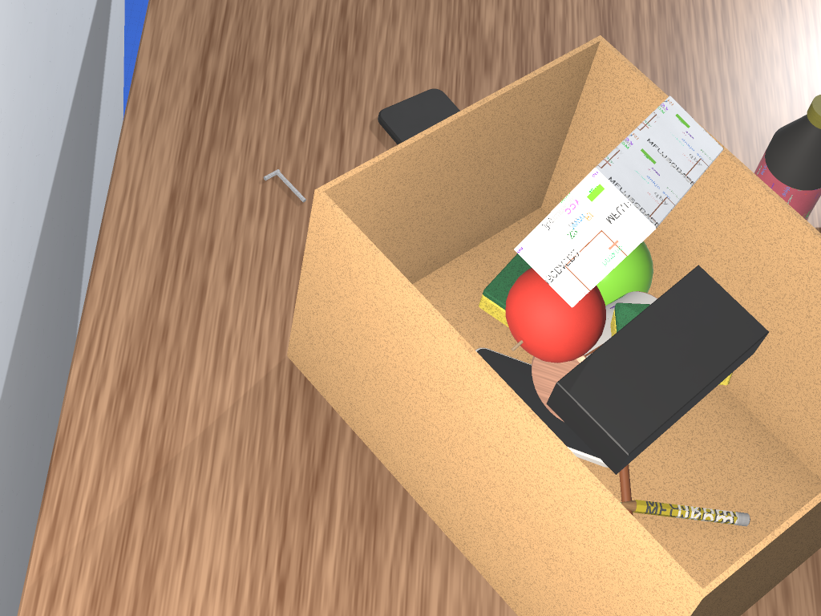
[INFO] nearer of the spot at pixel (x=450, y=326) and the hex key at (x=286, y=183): the spot at pixel (x=450, y=326)
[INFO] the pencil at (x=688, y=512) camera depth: 1.27 meters
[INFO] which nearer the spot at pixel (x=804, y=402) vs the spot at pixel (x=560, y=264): the spot at pixel (x=560, y=264)
